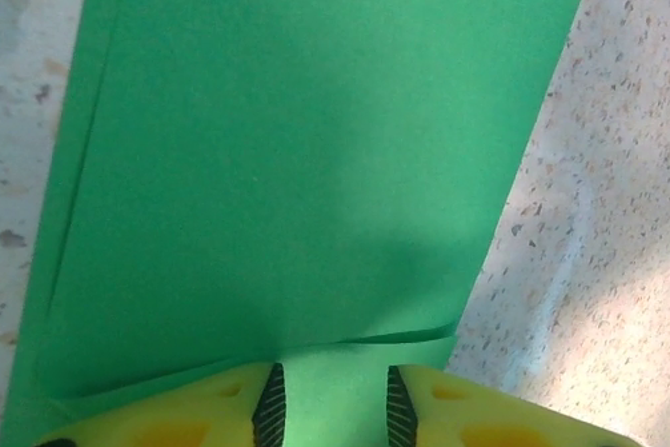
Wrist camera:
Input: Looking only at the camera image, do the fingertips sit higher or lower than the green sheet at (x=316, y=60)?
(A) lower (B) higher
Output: (A) lower
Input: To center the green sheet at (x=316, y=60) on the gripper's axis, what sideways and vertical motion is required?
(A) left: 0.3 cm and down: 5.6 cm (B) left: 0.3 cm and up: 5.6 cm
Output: (B) left: 0.3 cm and up: 5.6 cm
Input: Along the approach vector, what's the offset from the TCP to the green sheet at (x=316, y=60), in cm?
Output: 1.0 cm
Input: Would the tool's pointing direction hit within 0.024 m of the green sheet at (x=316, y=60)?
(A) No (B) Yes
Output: (A) No
